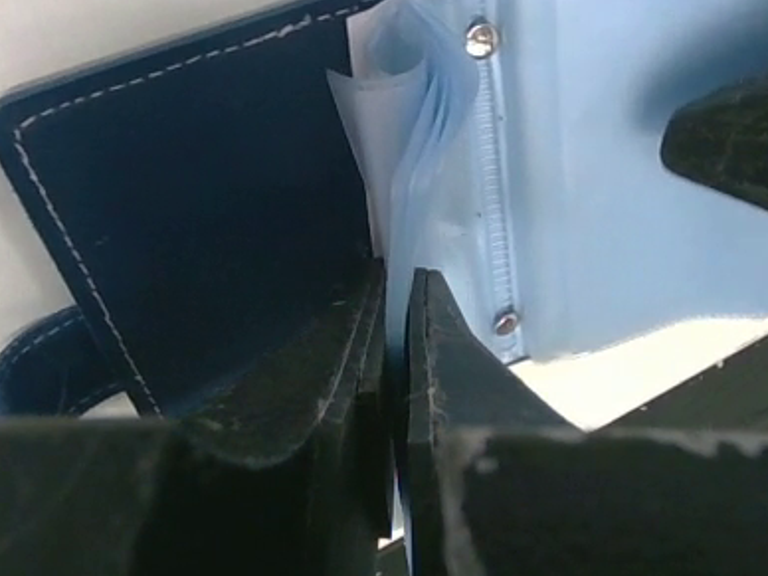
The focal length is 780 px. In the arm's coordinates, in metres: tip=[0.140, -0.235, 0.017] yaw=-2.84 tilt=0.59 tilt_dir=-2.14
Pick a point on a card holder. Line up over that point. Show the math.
Card holder: at (181, 171)
Going straight down, the gripper lands at: (385, 251)
Gap right in the picture ≈ -0.037 m
Gap up in the picture ≈ 0.029 m
Picture right, in the arm's axes = (cos(yaw), sin(yaw)) = (cos(-2.84), sin(-2.84)) = (-0.955, -0.297)
Picture up, in the arm's axes = (-sin(yaw), cos(yaw)) = (0.297, -0.955)
Move = gap right × picture right + gap up × picture up = -0.037 × (-0.955, -0.297) + 0.029 × (0.297, -0.955) = (0.044, -0.017) m
Goal = tip + move = (0.140, -0.235) + (0.044, -0.017) = (0.184, -0.252) m
Distance to move = √(0.044² + (-0.017)²) = 0.047 m
Lined up already (within 0.02 m)? 0.047 ≥ 0.02, so no
